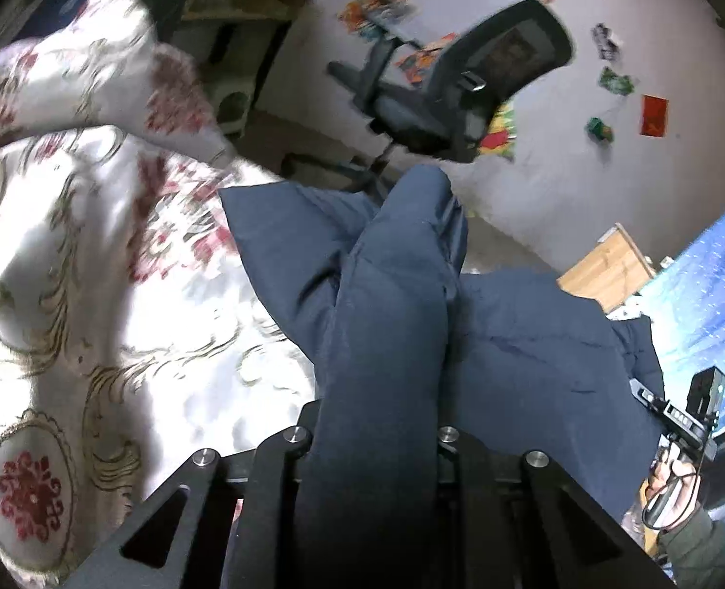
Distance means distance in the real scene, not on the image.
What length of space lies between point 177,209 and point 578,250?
2750 millimetres

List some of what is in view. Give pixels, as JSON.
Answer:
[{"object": "black mesh office chair", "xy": [465, 90]}]

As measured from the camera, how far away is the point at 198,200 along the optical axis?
26.4cm

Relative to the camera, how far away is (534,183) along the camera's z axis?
168.4 cm

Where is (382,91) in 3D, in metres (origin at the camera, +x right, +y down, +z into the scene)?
(0.054, -0.577, 0.710)

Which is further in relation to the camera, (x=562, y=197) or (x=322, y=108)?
(x=562, y=197)

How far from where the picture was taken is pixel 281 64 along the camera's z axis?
119.2 centimetres

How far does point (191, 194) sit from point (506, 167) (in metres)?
1.881

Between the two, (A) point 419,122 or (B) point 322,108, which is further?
(B) point 322,108

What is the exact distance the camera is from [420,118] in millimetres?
721

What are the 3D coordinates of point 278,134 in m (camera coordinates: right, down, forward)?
(-0.422, -0.793, 1.301)

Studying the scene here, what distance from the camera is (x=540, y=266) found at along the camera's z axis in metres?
2.066

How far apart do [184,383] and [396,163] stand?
1.744m

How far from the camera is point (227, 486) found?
2.49 inches

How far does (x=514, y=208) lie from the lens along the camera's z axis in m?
1.852

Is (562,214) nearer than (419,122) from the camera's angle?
No

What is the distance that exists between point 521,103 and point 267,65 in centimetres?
141.1

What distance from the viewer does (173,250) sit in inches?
9.06
